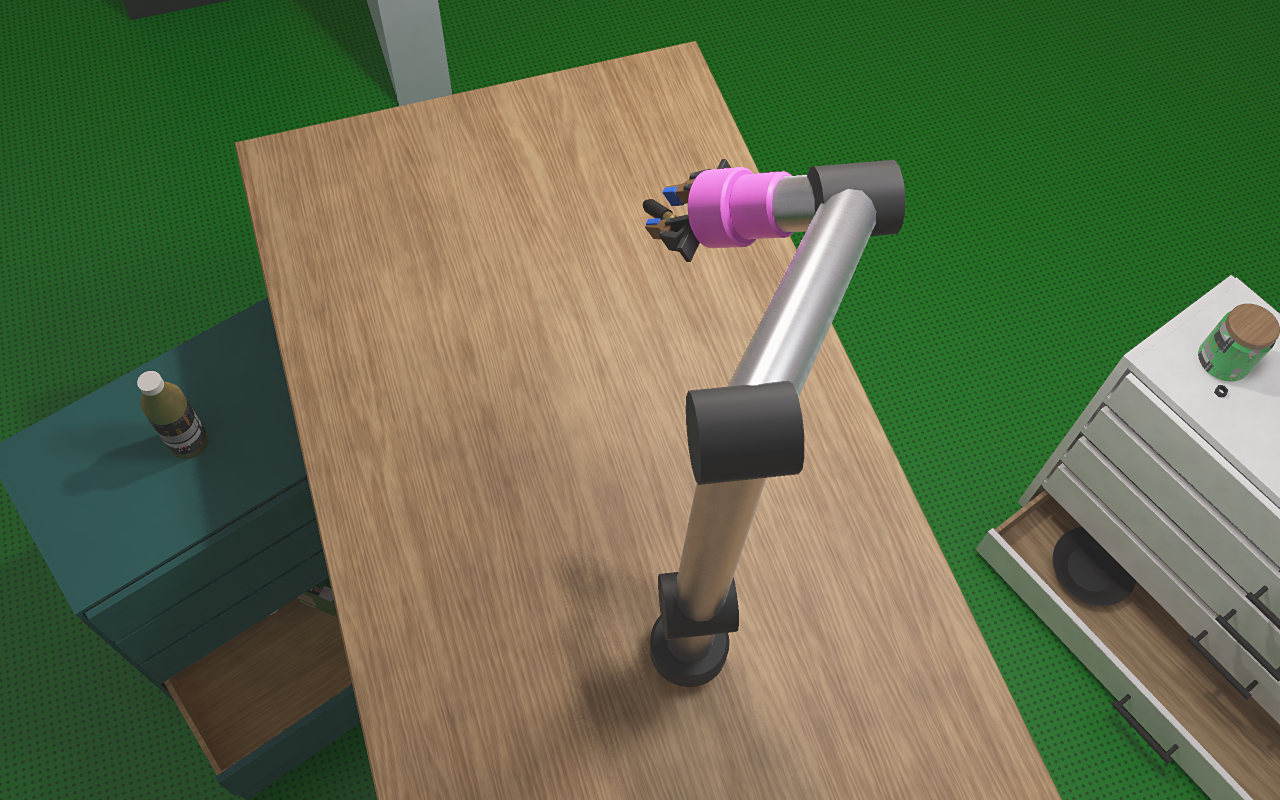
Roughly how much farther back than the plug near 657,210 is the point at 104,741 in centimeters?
About 81.7 centimetres.

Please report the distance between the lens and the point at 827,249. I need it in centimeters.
About 97.3 centimetres.

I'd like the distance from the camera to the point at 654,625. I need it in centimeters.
About 133.1 centimetres.

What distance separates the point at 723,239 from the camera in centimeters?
About 113.6 centimetres.

